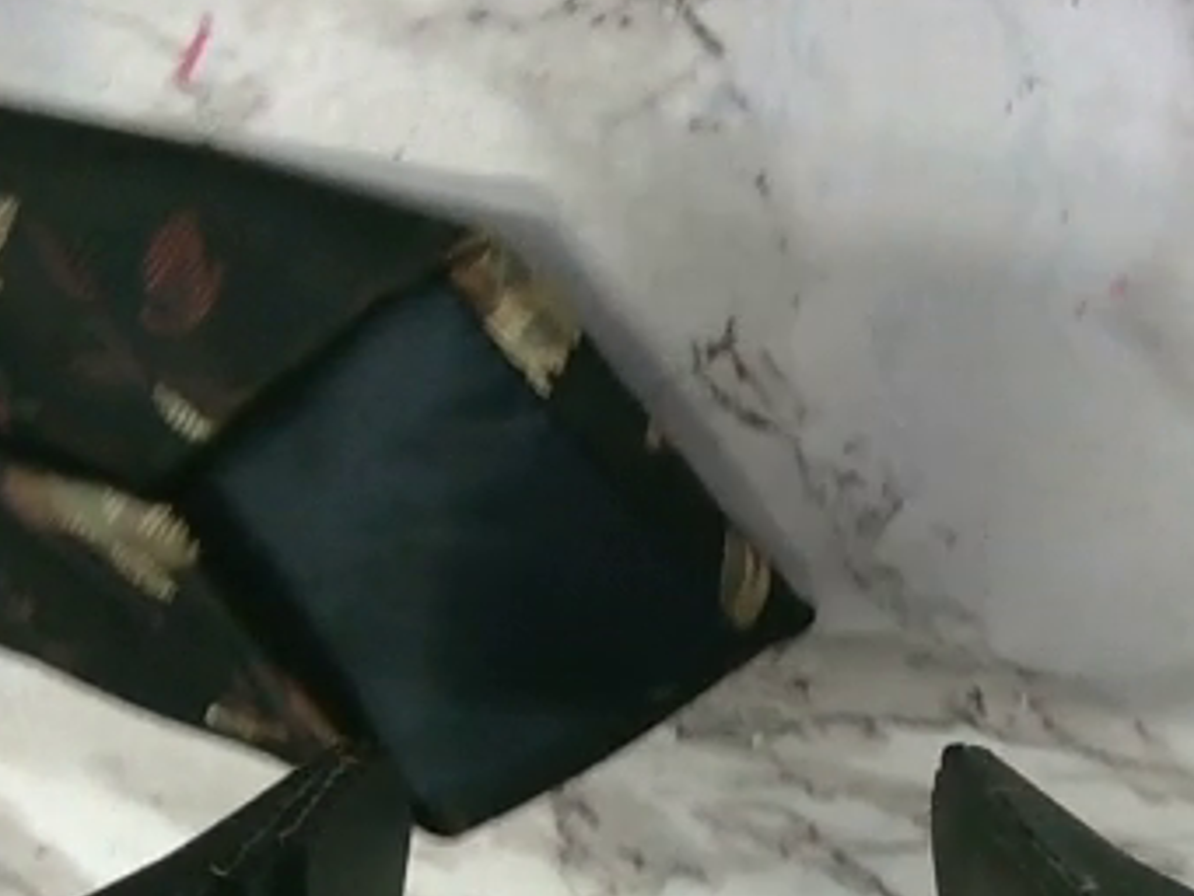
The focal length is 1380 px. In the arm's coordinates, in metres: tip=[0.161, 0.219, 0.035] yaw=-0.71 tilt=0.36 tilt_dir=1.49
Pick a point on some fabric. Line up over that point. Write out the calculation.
Fabric: pixel (239, 439)
Where the gripper would land: (695, 698)
Error right in the picture ~ -0.050 m
Error up in the picture ~ 0.032 m
Picture right, in the arm's axes = (cos(yaw), sin(yaw)) = (cos(-0.71), sin(-0.71)) = (0.758, -0.652)
Picture up, in the arm's axes = (-sin(yaw), cos(yaw)) = (0.652, 0.758)
Move = error right * picture right + error up * picture up = -0.050 * (0.758, -0.652) + 0.032 * (0.652, 0.758) = (-0.017, 0.057) m
Goal = tip + move = (0.161, 0.219) + (-0.017, 0.057) = (0.144, 0.276) m
Distance to move = sqrt((-0.017)**2 + 0.057**2) = 0.059 m
Lined up before the move (within 0.02 m)? 0.059 >= 0.02, so no
